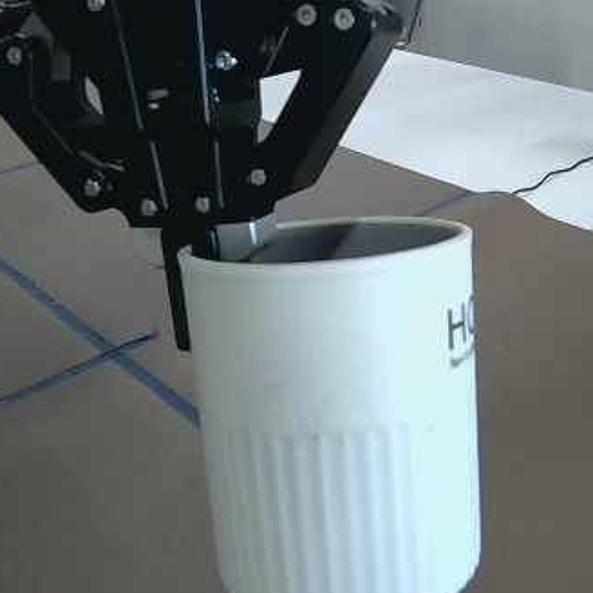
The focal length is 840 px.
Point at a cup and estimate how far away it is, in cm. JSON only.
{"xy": [333, 342], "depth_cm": 22.8}
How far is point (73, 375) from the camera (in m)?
0.572
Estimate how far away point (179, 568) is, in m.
0.416
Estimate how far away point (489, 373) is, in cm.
56.4
